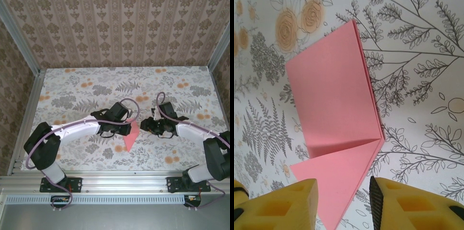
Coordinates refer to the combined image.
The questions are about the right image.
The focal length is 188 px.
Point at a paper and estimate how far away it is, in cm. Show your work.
Pixel: (331, 95)
Edges: (311, 45), (349, 203)
Span in pixels = sqrt((349 - 311)^2 + (203 - 45)^2) = 163 px
Actual span ≈ 15.2 cm
Distance from the camera = focal length * actual span / span in pixels = 188 * 15.2 / 163 = 17.5 cm
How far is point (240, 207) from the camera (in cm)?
6.3
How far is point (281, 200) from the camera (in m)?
0.069
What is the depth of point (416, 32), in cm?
11.1
